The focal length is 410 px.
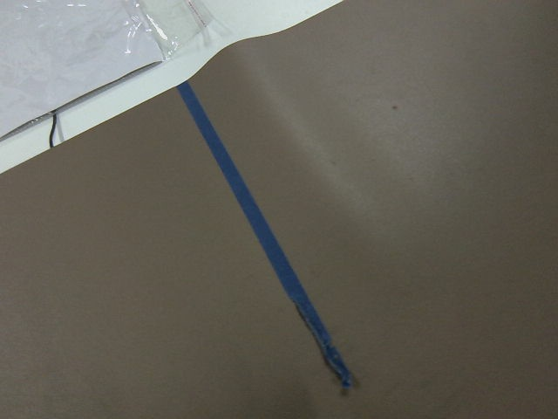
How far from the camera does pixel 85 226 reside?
0.928 ft

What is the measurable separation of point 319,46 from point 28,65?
1.371 feet

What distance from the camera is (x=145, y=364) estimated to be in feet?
0.766

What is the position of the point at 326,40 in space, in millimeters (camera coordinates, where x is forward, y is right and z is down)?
(325, 38, -137)

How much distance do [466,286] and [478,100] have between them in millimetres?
133

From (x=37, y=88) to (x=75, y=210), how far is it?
1.007 feet

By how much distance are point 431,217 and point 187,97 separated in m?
0.203

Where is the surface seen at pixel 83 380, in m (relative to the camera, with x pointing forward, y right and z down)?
(0.235, -0.114, 0.098)

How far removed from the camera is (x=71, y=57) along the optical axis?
0.522m

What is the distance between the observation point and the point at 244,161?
0.284 metres

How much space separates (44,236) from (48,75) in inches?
12.76

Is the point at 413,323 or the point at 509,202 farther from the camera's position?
the point at 509,202

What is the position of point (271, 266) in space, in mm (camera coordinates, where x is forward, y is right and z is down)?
(247, -5, 33)

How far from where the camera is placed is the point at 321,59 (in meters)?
0.316

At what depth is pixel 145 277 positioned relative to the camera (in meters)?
0.258

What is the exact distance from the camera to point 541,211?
0.235m

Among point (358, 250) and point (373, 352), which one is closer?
point (373, 352)

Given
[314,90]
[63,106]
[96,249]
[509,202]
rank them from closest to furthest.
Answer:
[509,202]
[96,249]
[314,90]
[63,106]

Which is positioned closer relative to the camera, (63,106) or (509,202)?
(509,202)

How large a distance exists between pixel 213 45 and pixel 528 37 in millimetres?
340

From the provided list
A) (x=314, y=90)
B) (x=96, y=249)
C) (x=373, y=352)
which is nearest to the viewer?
(x=373, y=352)

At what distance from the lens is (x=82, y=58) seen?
51.8cm

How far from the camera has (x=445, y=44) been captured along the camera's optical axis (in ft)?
0.994
